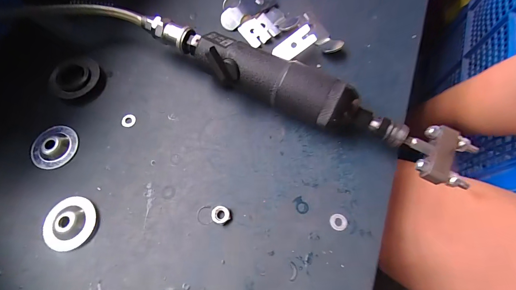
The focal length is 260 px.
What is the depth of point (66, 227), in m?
0.196
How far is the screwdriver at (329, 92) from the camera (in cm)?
21.7
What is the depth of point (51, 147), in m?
0.221
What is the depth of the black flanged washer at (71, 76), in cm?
24.7
